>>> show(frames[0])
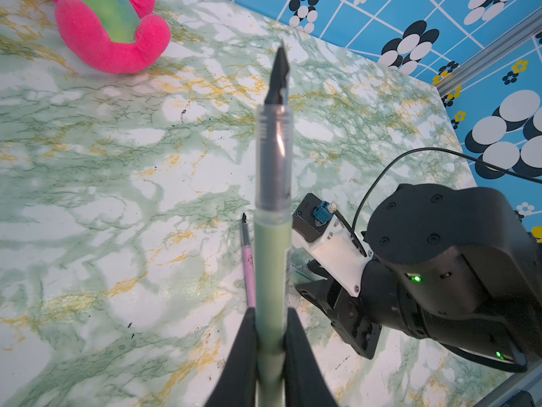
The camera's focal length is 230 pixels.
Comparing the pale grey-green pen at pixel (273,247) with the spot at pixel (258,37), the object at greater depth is the spot at pixel (258,37).
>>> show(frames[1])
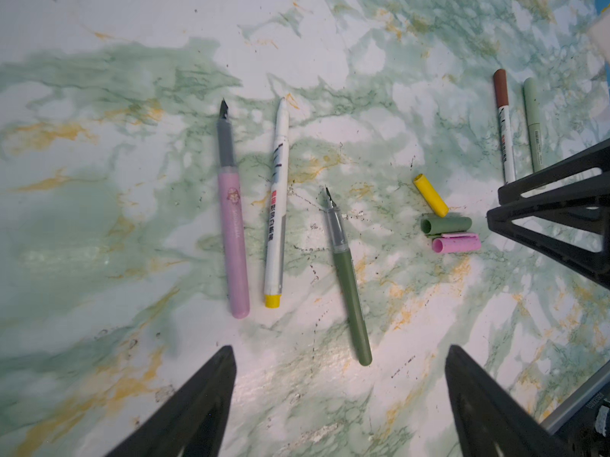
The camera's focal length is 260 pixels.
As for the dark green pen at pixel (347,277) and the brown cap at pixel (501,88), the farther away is the brown cap.
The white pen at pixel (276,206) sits seventeen centimetres from the camera.
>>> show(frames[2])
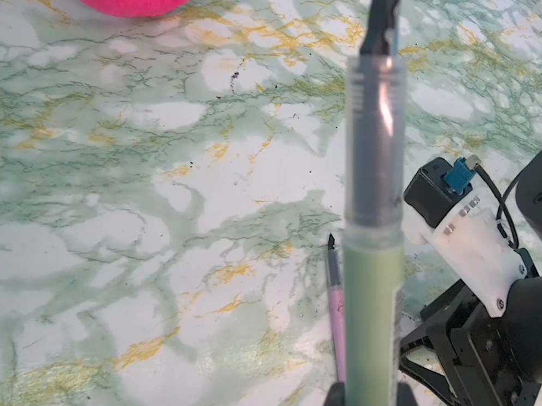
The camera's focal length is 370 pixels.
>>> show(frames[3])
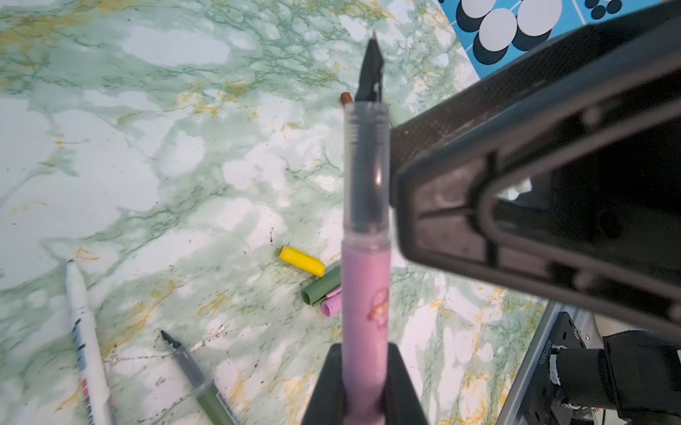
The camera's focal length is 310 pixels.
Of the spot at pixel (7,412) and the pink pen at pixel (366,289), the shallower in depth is the pink pen at pixel (366,289).
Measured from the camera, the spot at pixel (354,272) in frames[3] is seven centimetres away.
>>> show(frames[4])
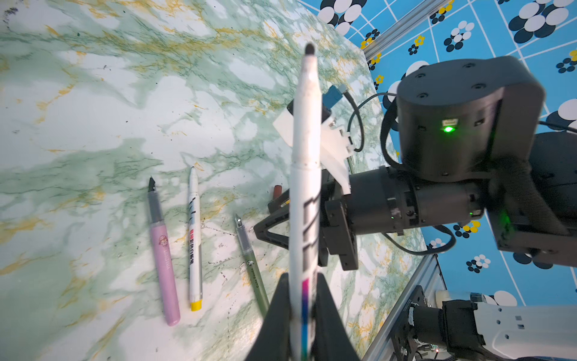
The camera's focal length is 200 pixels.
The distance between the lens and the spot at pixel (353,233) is nineteen centimetres.
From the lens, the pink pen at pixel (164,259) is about eighteen centimetres away.
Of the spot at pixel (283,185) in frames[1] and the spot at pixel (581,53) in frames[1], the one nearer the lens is the spot at pixel (283,185) in frames[1].
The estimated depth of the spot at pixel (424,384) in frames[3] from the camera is thirty-one centimetres.
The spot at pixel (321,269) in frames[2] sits thirty centimetres from the camera.
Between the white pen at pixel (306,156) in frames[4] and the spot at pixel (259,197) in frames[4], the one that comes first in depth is the white pen at pixel (306,156) in frames[4].
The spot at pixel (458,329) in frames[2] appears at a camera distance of nineteen centimetres.
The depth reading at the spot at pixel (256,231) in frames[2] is thirty centimetres.
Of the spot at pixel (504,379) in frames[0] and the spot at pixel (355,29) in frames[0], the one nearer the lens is the spot at pixel (504,379) in frames[0].
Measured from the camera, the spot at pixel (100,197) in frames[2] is twenty-nine centimetres away.
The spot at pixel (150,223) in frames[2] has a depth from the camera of twenty-nine centimetres.
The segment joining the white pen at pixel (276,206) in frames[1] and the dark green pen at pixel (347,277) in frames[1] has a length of seven centimetres.
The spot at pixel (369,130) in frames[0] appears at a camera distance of forty-nine centimetres.
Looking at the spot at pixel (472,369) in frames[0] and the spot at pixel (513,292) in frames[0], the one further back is the spot at pixel (472,369) in frames[0].
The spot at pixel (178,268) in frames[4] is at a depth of nineteen centimetres.
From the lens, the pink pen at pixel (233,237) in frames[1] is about sixteen centimetres away.
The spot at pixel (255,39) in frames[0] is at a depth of forty-one centimetres.
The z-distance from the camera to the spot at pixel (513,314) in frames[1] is twenty-six centimetres.
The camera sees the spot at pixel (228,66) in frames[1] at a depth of seventeen centimetres.
